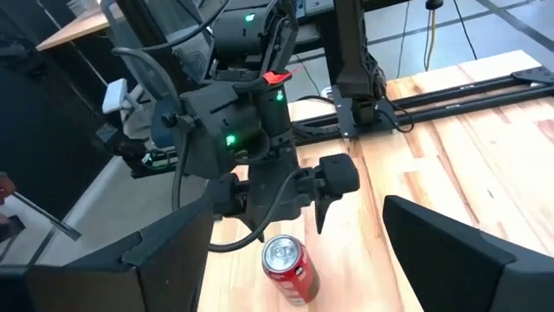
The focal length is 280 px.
### Distance between end-effector fingertips and the can seen at <291, 265>? Use cm. Round it. Spell it out.
twenty-eight centimetres

